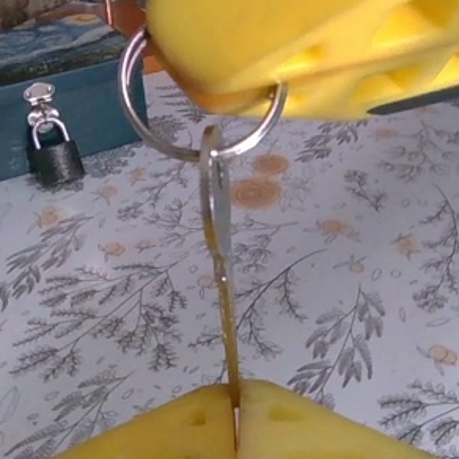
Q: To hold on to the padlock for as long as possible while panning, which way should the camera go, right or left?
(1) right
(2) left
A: (2) left
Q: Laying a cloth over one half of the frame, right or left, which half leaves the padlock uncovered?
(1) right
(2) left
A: (1) right
